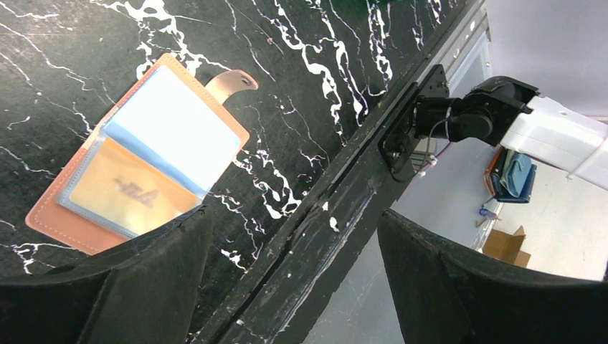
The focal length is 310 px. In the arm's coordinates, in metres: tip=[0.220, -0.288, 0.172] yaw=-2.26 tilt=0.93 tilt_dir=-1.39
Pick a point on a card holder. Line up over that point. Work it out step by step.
Card holder: pixel (64, 216)
Spot straight below the gripper: (179, 167)
Error right in the image ~ -0.083 m
Error up in the image ~ -0.014 m
Image right, in the arm's axes = (cos(yaw), sin(yaw)) = (cos(-2.26), sin(-2.26)) = (-0.636, -0.772)
Image up, in the arm's axes = (-sin(yaw), cos(yaw)) = (0.772, -0.636)
Move = error right * image right + error up * image up = -0.083 * (-0.636, -0.772) + (-0.014) * (0.772, -0.636) = (0.042, 0.073) m
Target = tip + move = (0.220, -0.288) + (0.042, 0.073) = (0.262, -0.215) m
Length of the move = sqrt(0.042**2 + 0.073**2) = 0.084 m
Lined up before the move (within 0.02 m)? 0.084 >= 0.02, so no
